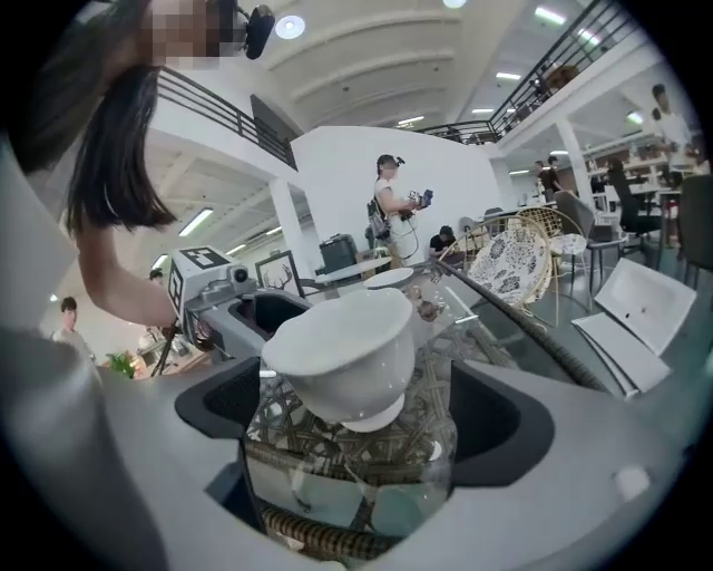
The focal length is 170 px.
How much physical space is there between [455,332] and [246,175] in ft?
11.305

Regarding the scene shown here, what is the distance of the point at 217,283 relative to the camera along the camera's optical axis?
16.4 cm

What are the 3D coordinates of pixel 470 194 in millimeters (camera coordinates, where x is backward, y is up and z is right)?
(-2665, 1669, 2222)

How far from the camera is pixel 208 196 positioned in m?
2.248

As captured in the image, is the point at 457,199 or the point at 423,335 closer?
the point at 423,335

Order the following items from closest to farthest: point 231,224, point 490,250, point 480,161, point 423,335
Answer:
point 423,335 → point 490,250 → point 480,161 → point 231,224

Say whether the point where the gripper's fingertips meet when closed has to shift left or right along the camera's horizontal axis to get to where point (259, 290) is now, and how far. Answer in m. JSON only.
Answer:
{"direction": "left", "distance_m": 0.124}

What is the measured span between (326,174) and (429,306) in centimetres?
363.4

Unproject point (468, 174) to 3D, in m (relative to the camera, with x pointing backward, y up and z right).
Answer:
(-2.586, 2.072, 2.196)

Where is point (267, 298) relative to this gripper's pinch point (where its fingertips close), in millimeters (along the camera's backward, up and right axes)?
(-95, 31, -105)

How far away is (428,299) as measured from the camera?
1.017ft

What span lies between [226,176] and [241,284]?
124.59 inches

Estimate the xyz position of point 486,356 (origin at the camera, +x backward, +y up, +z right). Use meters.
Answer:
(-0.138, -0.077, 0.134)

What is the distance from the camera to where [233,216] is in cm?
319.2

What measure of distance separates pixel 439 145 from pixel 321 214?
276.5 cm

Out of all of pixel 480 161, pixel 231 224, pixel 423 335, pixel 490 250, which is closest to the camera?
pixel 423 335

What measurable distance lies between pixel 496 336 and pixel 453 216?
341.9 centimetres

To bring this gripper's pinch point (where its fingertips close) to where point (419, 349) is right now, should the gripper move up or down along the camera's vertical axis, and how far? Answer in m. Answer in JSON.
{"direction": "down", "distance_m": 0.033}

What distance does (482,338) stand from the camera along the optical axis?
0.529 ft

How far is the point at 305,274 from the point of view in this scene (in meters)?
2.739

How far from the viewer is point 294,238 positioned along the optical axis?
263.8 cm

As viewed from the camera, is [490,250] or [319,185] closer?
[490,250]

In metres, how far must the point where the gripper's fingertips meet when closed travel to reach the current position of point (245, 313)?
0.156

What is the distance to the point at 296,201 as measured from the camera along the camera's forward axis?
146.70 inches

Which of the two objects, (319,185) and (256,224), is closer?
(319,185)

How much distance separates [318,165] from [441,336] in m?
3.885

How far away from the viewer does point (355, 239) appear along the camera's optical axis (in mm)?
3240
